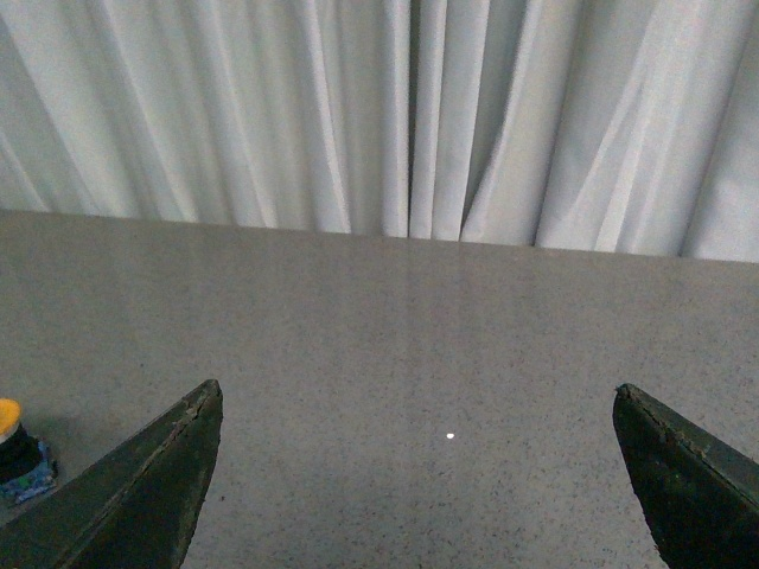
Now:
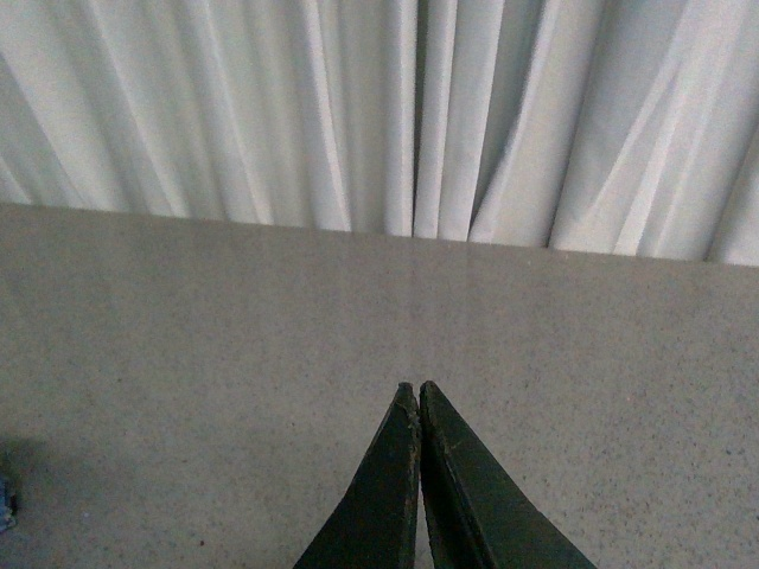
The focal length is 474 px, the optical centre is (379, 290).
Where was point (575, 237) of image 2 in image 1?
[559, 236]
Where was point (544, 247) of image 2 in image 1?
[530, 245]
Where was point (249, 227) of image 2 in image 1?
[255, 230]
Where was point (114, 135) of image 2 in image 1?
[128, 145]
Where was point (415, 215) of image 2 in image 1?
[410, 217]
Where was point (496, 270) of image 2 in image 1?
[485, 266]
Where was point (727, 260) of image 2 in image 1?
[699, 255]
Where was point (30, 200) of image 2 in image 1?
[47, 208]
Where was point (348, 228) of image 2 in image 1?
[348, 230]
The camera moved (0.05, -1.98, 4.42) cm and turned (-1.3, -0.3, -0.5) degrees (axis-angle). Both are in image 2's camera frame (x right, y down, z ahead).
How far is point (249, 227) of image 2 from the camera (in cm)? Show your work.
Same point in image 1: (255, 230)
Lens distortion: small
Without the rotation = (255, 230) rotated by (1.3, 0.3, 0.5) degrees = (258, 218)
Parallax in x = 258 - 249 = 9 px, too small to triangulate
Estimated depth ~ 68.8 cm
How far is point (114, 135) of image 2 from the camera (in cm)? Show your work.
Same point in image 1: (128, 145)
Lens distortion: small
Without the rotation = (128, 145) rotated by (1.3, 0.3, 0.5) degrees = (131, 131)
Parallax in x = 131 - 114 = 17 px
Pixels from centre = 131 - 379 = -248 px
Depth = (focal length * move right - pixels from centre * move ahead) / parallax = (474 * 0.05 - (-248) * 4.42) / 17 = (23.7 - (-1096.16)) / 17 = 1119.86 / 17 = 65.9 cm
